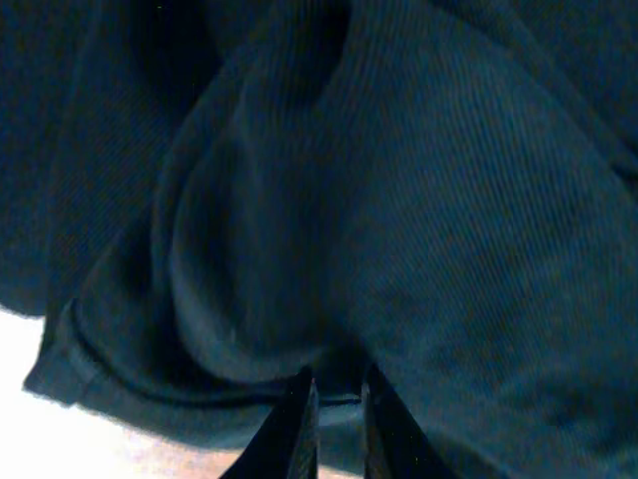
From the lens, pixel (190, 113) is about 0.105 meters away.
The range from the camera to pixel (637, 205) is 0.101 meters.
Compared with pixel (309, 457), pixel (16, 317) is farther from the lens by 0.050 meters.
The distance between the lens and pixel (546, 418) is 0.117 meters.
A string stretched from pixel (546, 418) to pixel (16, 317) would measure 0.153 meters.
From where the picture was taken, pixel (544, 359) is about 0.110 meters away.
